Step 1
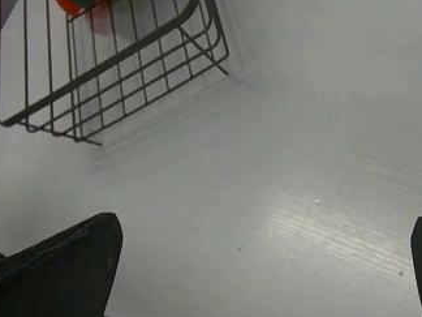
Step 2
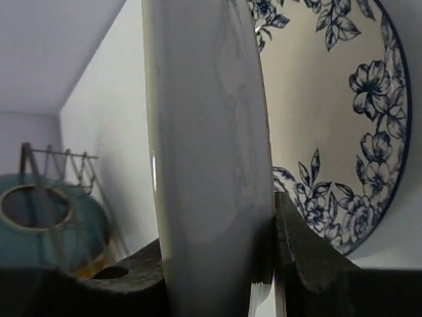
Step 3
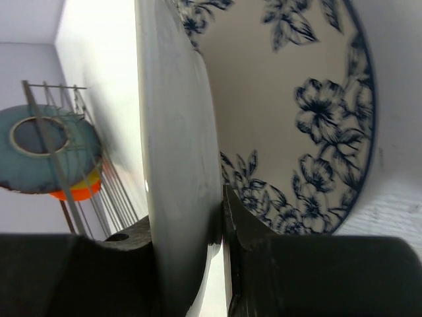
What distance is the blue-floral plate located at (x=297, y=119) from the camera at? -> Approximately 155 millimetres
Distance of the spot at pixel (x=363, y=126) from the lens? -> Approximately 114 millimetres
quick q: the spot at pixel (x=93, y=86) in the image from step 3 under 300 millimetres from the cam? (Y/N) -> N
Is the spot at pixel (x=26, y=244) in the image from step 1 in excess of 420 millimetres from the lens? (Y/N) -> Y
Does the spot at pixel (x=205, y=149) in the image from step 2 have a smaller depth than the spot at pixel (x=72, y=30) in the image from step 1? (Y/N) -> Y
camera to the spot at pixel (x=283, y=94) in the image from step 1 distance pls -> Approximately 492 millimetres
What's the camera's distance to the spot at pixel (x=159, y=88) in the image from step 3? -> Approximately 81 millimetres
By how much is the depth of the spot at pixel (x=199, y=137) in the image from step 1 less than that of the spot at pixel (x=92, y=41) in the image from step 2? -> 181 millimetres
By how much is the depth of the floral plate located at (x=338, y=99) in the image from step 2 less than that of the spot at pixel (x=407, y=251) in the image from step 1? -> 116 millimetres
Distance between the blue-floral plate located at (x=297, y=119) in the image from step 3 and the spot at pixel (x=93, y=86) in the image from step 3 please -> Approximately 505 millimetres
